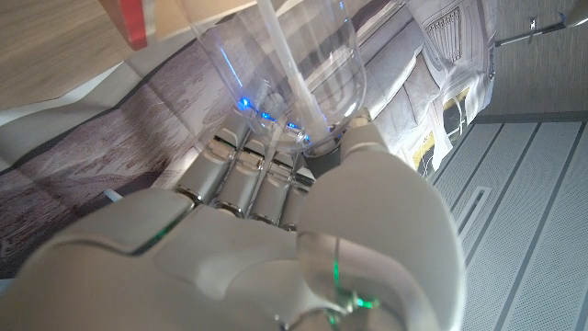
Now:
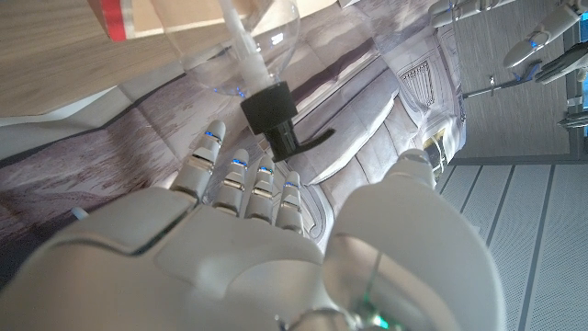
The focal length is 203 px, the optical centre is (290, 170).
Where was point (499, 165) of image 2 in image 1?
[523, 122]
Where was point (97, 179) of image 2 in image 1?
[121, 160]
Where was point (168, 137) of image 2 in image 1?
[181, 113]
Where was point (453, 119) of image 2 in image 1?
[480, 77]
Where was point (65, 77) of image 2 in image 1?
[75, 61]
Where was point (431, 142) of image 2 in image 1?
[452, 103]
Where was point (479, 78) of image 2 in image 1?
[517, 21]
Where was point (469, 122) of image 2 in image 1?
[497, 76]
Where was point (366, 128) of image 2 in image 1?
[383, 93]
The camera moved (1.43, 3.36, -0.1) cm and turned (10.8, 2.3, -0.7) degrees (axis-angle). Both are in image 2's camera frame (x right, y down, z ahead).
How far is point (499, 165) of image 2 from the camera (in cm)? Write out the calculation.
Same point in image 1: (523, 122)
Lens distortion: small
Corrected for the turn = (523, 122) rotated by (-10.8, -2.3, 0.7) degrees = (500, 165)
Parallax in x = 500 − 499 = 1 px, too small to triangulate
Depth by eye ≈ 174.1 cm
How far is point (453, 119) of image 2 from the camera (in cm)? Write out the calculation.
Same point in image 1: (480, 77)
Lens distortion: small, but non-square pixels can throw off triangulation
Depth by eye ≈ 95.5 cm
